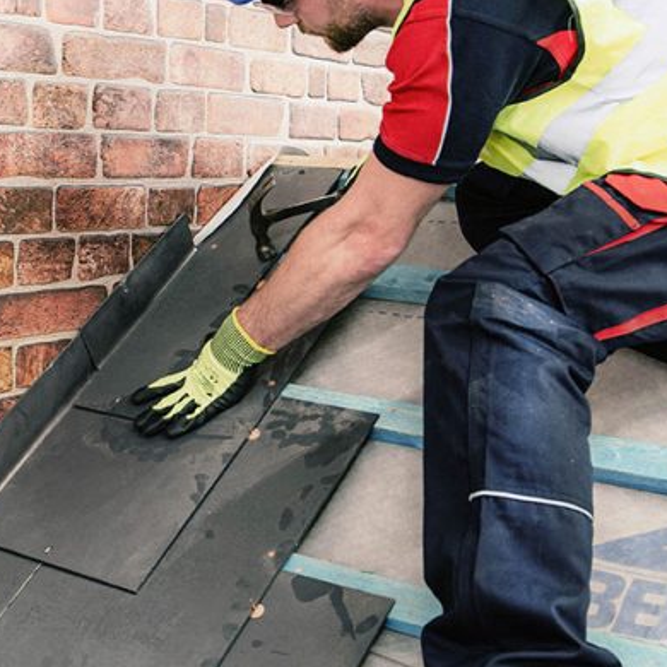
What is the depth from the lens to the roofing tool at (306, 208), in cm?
232.2
